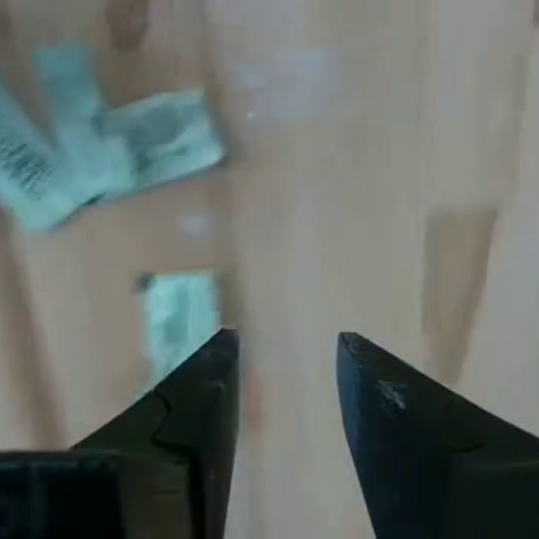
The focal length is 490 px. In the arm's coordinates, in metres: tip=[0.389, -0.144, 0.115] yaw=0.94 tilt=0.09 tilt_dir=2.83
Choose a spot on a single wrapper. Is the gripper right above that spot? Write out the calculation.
Single wrapper: pixel (175, 313)
Going straight down, the gripper lands at: (281, 251)
Offset right in the image: about -0.048 m
Offset up in the image: about -0.029 m
Image right, in the arm's axes = (cos(yaw), sin(yaw)) = (cos(0.94), sin(0.94)) = (0.590, 0.808)
Image up, in the arm's axes = (-sin(yaw), cos(yaw)) = (-0.808, 0.590)
Move = offset right * image right + offset up * image up = -0.048 * (0.590, 0.808) + (-0.029) * (-0.808, 0.590) = (-0.005, -0.056) m
New position = tip + move = (0.389, -0.144) + (-0.005, -0.056) = (0.384, -0.200) m
Length of the move = sqrt((-0.005)^2 + (-0.056)^2) = 0.056 m
Lined up (within 0.02 m)? 0.056 >= 0.02, so no
